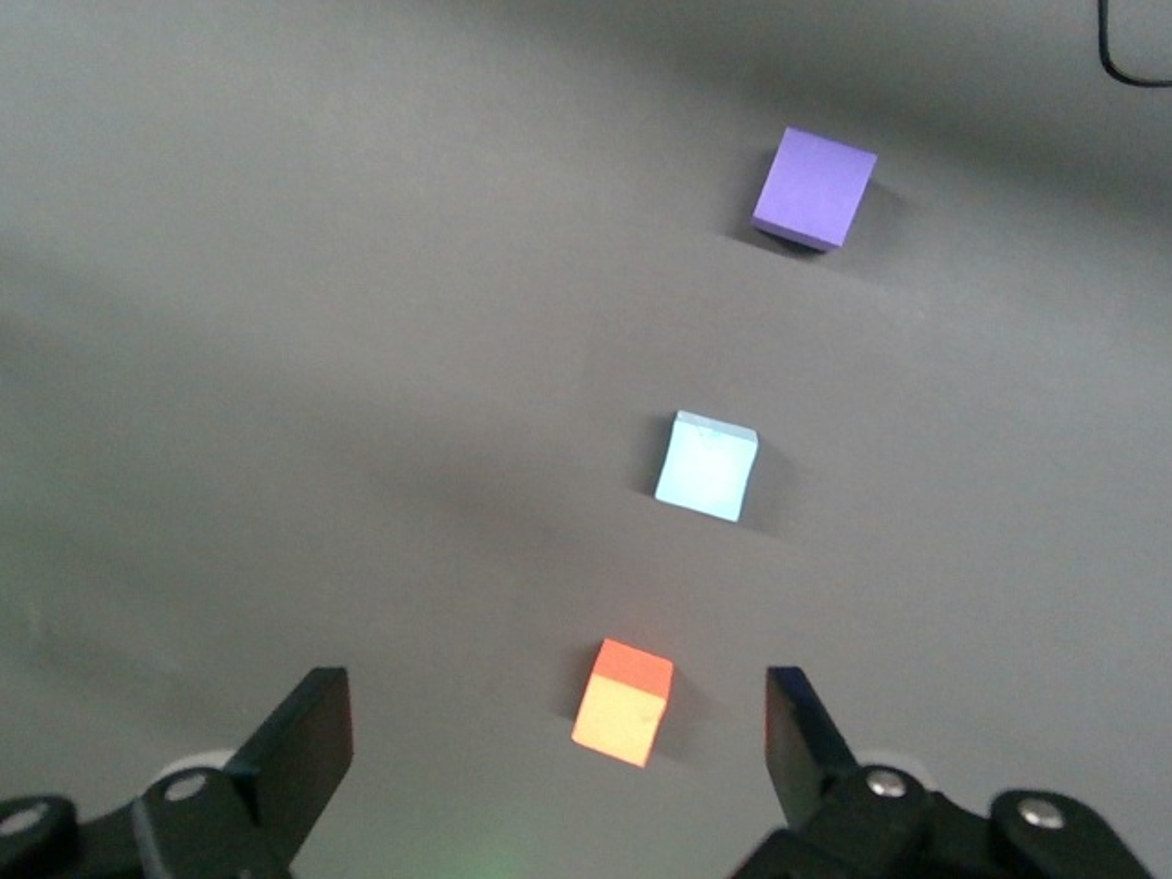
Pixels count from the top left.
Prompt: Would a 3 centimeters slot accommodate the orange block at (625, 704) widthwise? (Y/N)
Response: N

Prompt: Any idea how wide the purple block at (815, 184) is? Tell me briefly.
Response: The purple block at (815, 184): about 6.0 centimeters.

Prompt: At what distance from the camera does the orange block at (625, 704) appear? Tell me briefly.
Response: 55.0 centimeters or so.

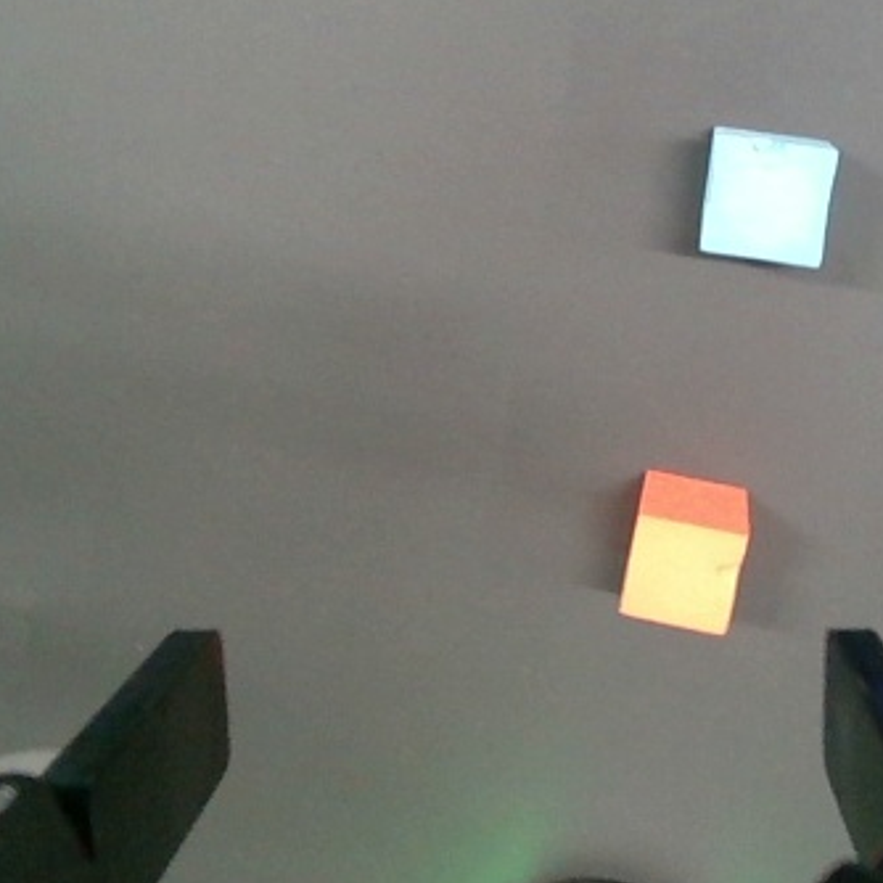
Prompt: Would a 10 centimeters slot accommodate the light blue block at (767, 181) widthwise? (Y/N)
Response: Y

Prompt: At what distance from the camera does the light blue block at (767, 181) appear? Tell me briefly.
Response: 50.4 centimeters or so.

